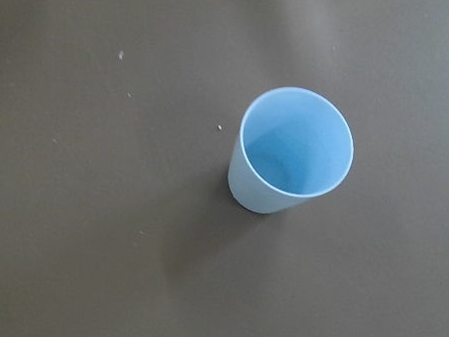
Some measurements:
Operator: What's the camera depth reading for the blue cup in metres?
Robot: 0.358 m.
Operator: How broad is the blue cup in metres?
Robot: 0.083 m.
